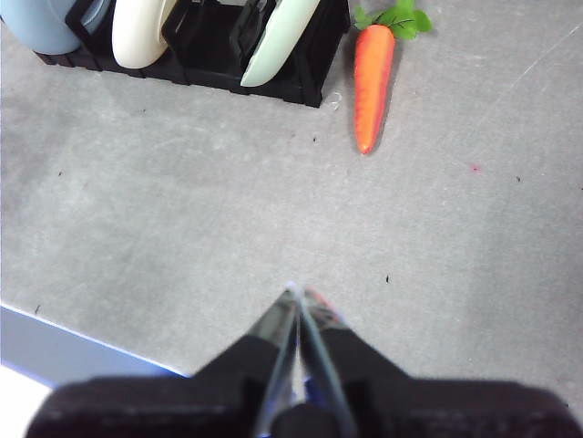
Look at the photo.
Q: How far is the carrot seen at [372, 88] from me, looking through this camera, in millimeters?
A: 408 millimeters
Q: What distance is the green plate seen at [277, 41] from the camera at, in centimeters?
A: 34.6 centimeters
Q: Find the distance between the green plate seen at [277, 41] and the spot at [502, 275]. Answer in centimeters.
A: 26.8 centimeters
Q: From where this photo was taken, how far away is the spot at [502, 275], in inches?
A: 13.3 inches
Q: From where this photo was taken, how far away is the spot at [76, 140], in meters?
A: 0.490 meters
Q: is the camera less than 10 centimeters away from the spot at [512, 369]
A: No
